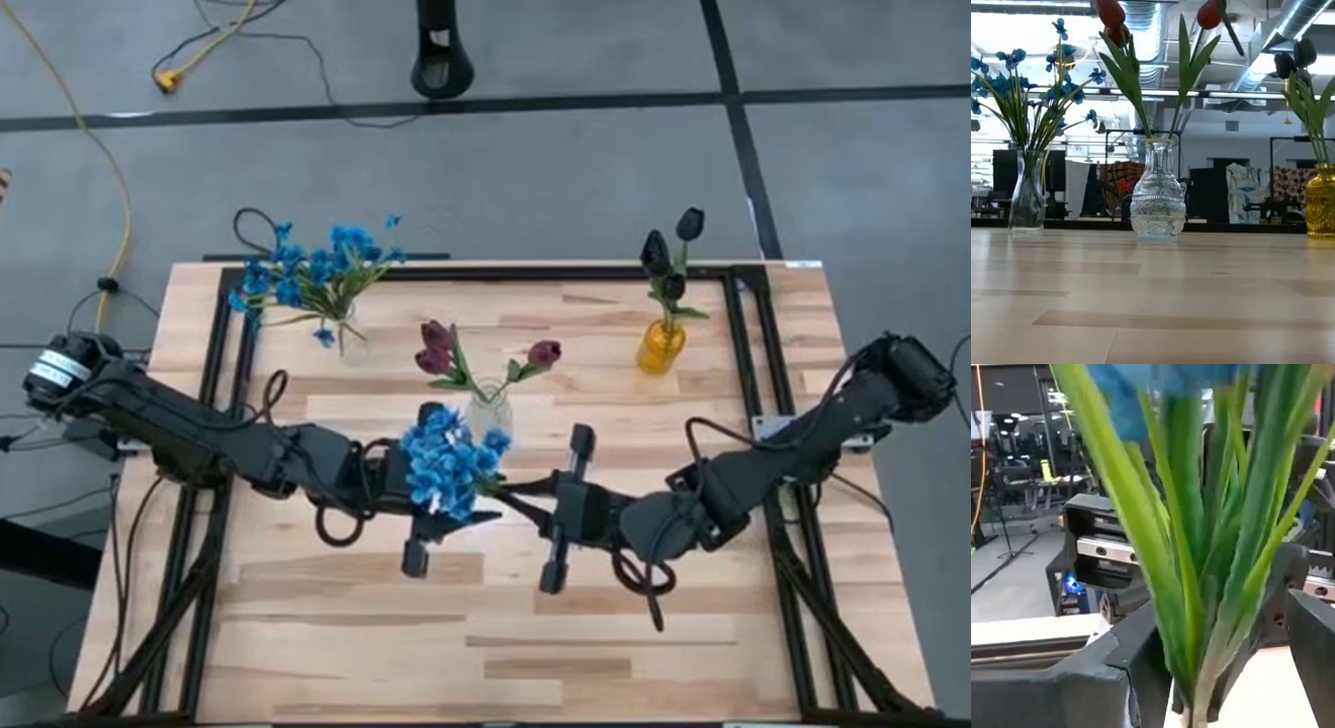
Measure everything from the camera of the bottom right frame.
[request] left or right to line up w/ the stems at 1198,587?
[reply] left
